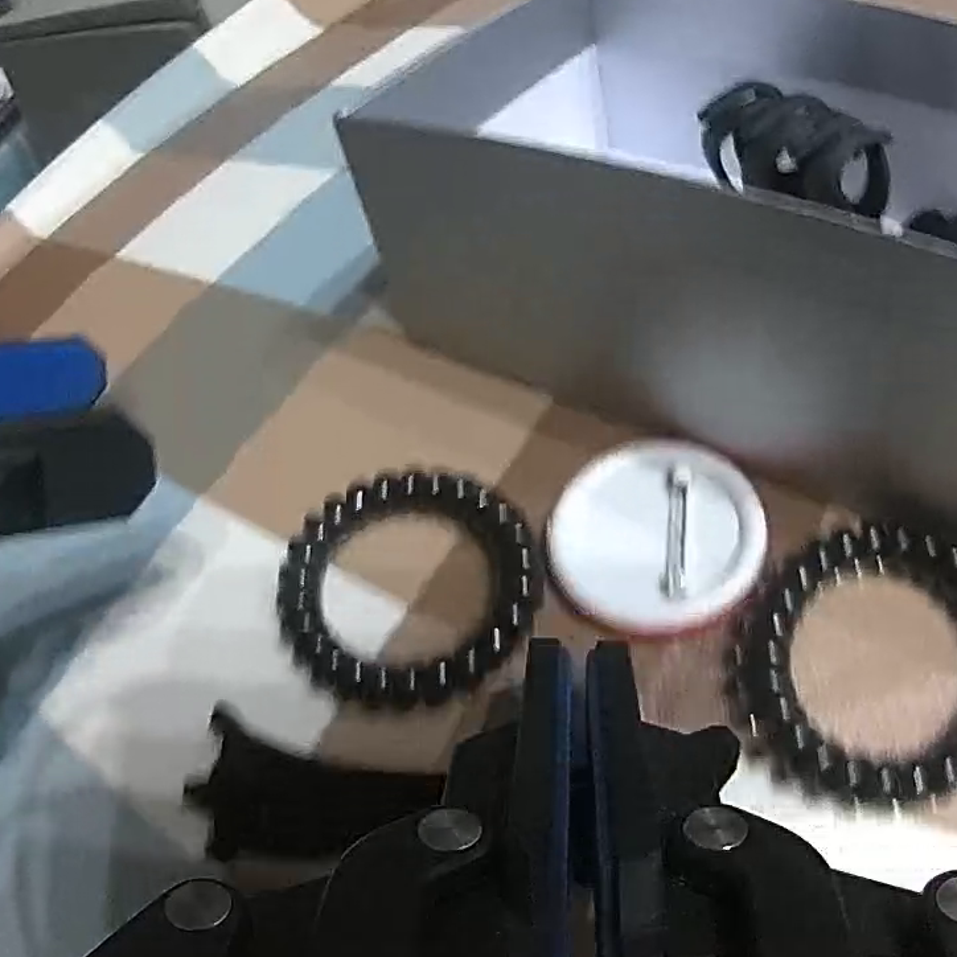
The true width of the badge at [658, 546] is 0.041 m.
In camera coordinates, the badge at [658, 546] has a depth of 0.149 m.
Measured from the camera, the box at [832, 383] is 0.129 m away.
